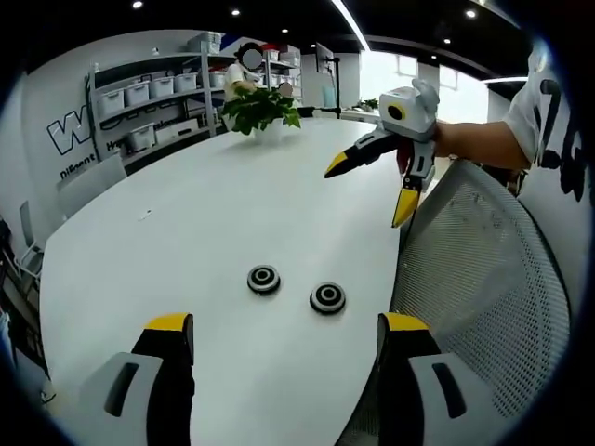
How wide is the small metal wheel at <263, 276>, for grasping purposes, in inches? -> 1.7
Can you tell me whether the small metal wheel at <263, 276> or the potted green plant at <261, 109> is closer to the camera? -> small metal wheel
